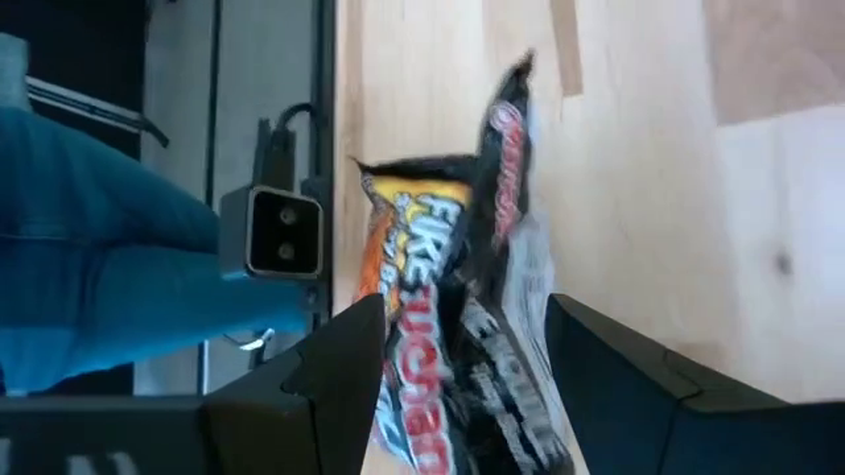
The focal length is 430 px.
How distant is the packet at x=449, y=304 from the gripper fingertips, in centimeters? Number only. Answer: 1.0
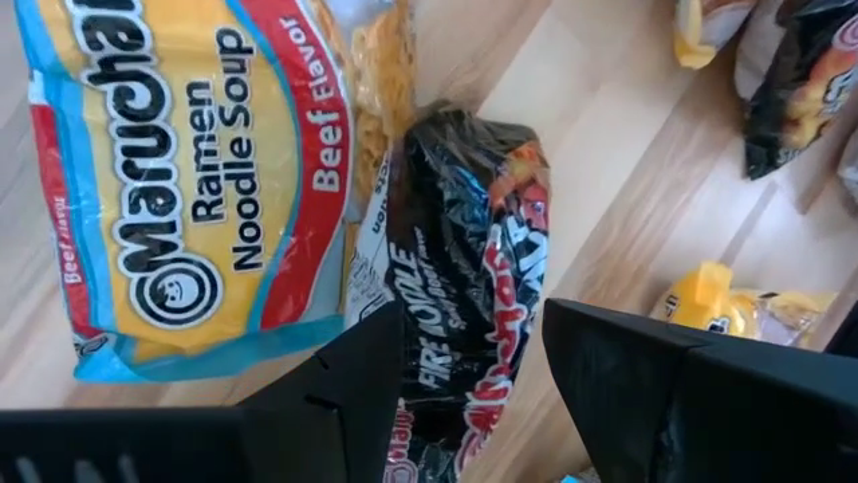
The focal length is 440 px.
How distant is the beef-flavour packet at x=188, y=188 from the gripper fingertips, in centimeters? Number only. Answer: 8.5
